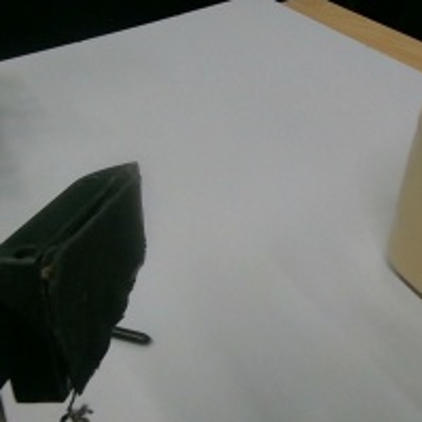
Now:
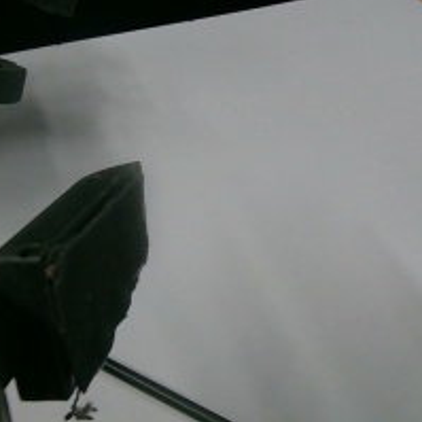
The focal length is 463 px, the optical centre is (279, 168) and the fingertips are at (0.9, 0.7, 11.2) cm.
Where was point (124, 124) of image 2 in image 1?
[22, 131]
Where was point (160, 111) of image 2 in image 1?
[54, 117]
